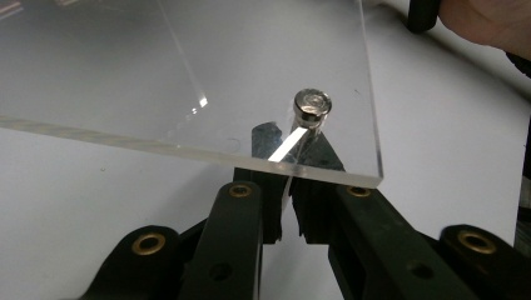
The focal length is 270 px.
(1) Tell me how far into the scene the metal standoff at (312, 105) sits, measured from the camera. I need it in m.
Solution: Approx. 0.086 m.
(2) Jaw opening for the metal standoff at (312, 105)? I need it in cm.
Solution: Approx. 1.1 cm.
